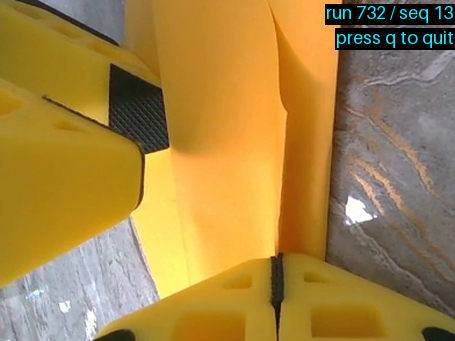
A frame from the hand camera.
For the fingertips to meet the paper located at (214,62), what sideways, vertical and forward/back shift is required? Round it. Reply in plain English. To get to the paper located at (214,62): 0.02 m to the left, 0.04 m up and 0.03 m forward.
